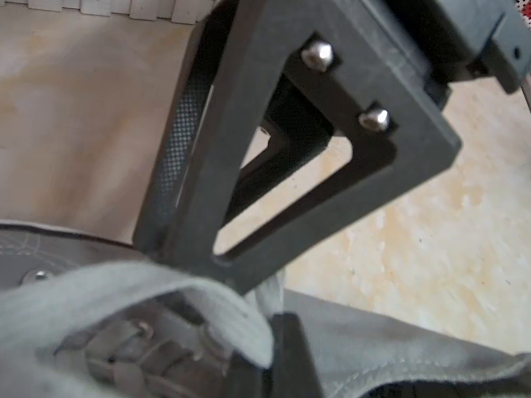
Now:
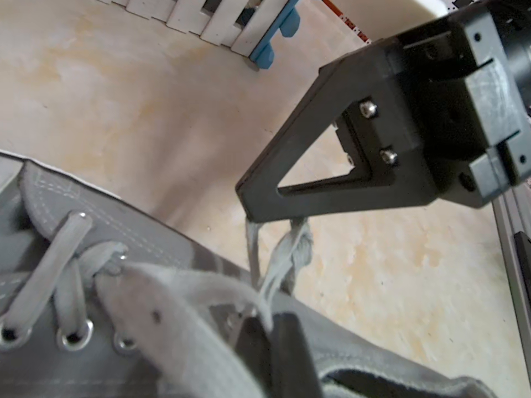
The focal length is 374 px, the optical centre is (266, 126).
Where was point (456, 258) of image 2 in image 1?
[500, 188]
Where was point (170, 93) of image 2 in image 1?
[146, 92]
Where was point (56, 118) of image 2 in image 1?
[17, 157]
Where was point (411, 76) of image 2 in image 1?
moved
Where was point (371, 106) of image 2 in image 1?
moved
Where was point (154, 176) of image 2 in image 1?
[140, 190]
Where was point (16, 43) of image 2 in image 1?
out of view
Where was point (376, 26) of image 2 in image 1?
moved
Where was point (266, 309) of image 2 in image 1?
moved
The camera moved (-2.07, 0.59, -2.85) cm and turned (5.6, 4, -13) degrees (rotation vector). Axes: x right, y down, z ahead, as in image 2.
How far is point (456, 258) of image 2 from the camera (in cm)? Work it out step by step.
Same point in image 1: (500, 188)
Lens distortion: small, but non-square pixels can throw off triangulation
Depth ~ 35.4 cm
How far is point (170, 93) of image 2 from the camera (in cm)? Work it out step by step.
Same point in image 1: (146, 92)
Lens distortion: small
Without the rotation = (146, 92) rotated by (-5.6, -4, 13) degrees = (125, 98)
Shift in x = 125 - 170 = -45 px
Pixels from centre = 125 - 266 = -141 px
Depth = (focal length * move right - pixels from centre * move ahead) / shift = (374 * (-2.07) - (-141) * (-2.85)) / (-45) = (-774.18 - 401.85) / (-45) = -1176.03 / (-45) = 26.1 cm
